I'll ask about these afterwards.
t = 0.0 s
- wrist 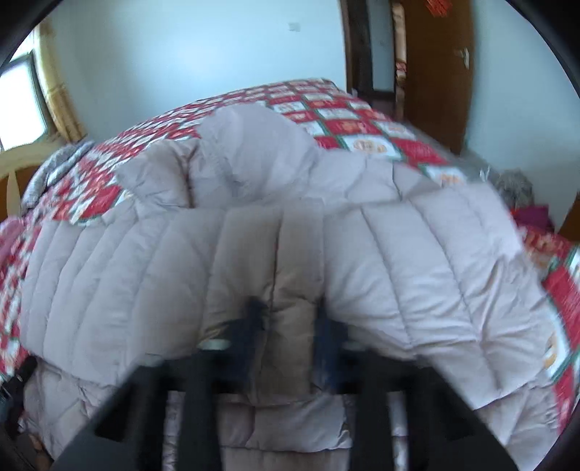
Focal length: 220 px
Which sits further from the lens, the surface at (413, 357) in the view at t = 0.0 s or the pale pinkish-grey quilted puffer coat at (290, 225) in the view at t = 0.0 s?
The pale pinkish-grey quilted puffer coat at (290, 225) in the view at t = 0.0 s sits farther back.

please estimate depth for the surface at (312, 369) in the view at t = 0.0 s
Around 9.2 centimeters.

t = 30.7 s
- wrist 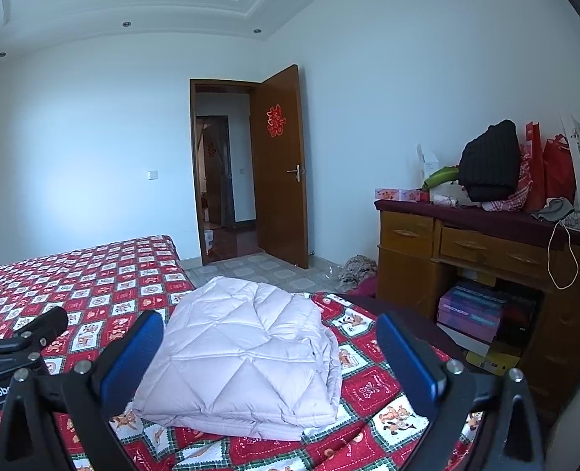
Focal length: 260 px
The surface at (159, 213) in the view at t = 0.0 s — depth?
It's roughly 17.9 centimeters from the lens.

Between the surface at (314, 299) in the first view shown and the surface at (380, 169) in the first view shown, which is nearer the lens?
That would be the surface at (314, 299) in the first view shown.

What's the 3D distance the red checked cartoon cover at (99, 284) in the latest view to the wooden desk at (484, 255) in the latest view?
Approximately 154.9 centimeters.

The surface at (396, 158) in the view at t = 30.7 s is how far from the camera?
Roughly 155.6 centimeters from the viewpoint.

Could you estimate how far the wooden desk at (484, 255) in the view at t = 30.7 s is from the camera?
Somewhere near 81.2 centimeters.

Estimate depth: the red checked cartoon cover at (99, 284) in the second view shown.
Around 79.9 centimeters.

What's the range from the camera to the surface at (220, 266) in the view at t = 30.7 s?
260.7 centimeters from the camera.

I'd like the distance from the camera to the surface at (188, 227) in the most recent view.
Depth: 246.4 centimeters.

